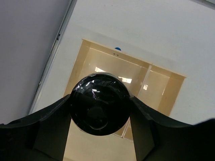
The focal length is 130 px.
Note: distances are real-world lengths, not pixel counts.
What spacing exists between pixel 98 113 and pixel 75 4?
1.091ft

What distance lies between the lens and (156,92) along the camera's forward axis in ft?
1.093

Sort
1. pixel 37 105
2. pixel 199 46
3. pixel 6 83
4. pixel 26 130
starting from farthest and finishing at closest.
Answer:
pixel 37 105
pixel 199 46
pixel 6 83
pixel 26 130

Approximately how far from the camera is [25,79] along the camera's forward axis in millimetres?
323

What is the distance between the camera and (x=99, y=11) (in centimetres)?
33.5

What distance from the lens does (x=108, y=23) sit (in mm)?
334

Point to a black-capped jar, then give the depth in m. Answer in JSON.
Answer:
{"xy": [100, 104], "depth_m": 0.114}

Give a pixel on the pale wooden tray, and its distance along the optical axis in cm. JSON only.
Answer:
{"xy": [172, 97], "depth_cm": 28.1}

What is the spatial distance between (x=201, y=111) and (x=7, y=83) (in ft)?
1.513

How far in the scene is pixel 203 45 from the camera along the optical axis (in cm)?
32.4

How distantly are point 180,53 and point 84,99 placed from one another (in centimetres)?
30.8

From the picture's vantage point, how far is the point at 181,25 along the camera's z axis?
0.325 meters

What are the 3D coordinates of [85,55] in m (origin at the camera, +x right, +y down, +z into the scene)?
(-0.052, -0.067, 0.325)

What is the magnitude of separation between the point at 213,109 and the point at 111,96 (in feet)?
1.142

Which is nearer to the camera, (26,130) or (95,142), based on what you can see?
(26,130)

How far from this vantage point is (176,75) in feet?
0.882

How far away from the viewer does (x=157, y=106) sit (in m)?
0.334

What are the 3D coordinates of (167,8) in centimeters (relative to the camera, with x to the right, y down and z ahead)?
(15.4, -18.6, 32.5)

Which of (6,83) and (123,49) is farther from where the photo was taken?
(123,49)
